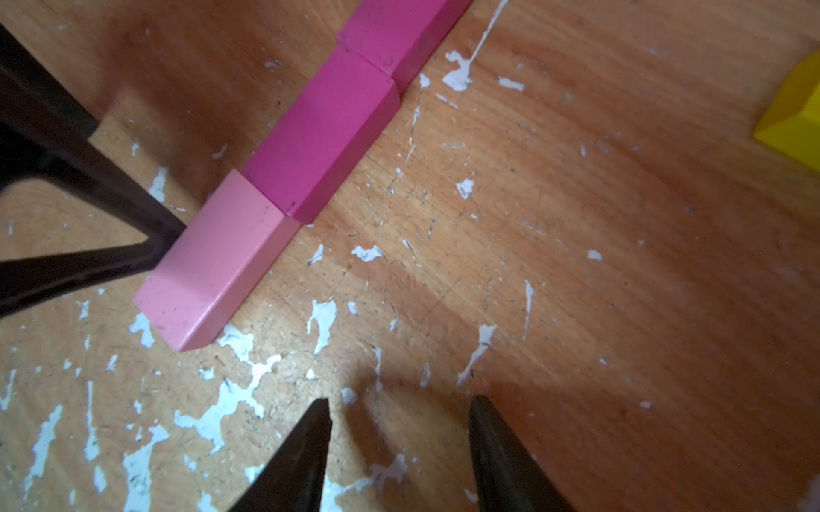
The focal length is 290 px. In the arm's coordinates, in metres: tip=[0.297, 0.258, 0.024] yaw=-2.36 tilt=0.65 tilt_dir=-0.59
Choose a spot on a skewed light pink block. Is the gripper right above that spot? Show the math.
Skewed light pink block: pixel (194, 290)
Going straight down, the gripper lands at: (408, 404)
Error right in the image: about -0.079 m
Error up in the image: about 0.038 m
Image right, in the arm's axes = (cos(yaw), sin(yaw)) = (cos(-2.36), sin(-2.36)) = (-0.710, -0.704)
Image up, in the arm's axes = (-sin(yaw), cos(yaw)) = (0.704, -0.710)
Move = error right * image right + error up * image up = -0.079 * (-0.710, -0.704) + 0.038 * (0.704, -0.710) = (0.083, 0.029) m
New position = tip + move = (0.297, 0.258) + (0.083, 0.029) = (0.380, 0.287) m
Length of the move = sqrt(0.083^2 + 0.029^2) = 0.088 m
Lined up (within 0.02 m)? 0.088 >= 0.02, so no
